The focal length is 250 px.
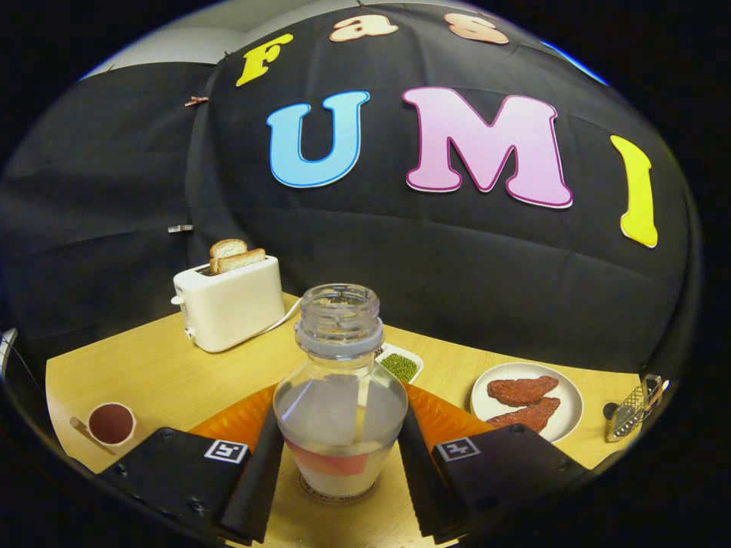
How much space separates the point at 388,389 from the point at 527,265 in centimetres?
42.5

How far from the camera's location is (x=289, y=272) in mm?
694

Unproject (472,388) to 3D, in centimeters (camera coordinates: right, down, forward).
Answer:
(16.2, 19.0, 30.8)

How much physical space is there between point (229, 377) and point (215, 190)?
0.84 m

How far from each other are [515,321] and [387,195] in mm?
394

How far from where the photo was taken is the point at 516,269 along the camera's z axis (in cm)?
41.1

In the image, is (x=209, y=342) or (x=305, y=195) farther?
(x=305, y=195)

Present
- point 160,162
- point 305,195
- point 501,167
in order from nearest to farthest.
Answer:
point 501,167, point 305,195, point 160,162

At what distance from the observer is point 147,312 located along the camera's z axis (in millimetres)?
764

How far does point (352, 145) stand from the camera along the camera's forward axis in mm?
488

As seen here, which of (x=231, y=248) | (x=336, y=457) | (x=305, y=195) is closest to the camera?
(x=336, y=457)

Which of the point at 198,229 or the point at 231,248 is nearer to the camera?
the point at 231,248

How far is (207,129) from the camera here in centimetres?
75.8

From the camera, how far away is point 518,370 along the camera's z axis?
1.052 ft

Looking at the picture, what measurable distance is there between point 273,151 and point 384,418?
2.431 feet

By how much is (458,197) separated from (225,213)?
2.606ft

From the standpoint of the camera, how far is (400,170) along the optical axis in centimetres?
46.2

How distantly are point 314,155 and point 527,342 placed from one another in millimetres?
686

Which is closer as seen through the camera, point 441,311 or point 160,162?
point 441,311

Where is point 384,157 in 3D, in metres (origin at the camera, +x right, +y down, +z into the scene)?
(0.044, -0.280, 0.469)

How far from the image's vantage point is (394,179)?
1.555 ft

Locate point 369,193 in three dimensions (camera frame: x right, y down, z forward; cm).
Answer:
(1.2, -19.8, 51.0)

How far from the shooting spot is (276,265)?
0.49 m
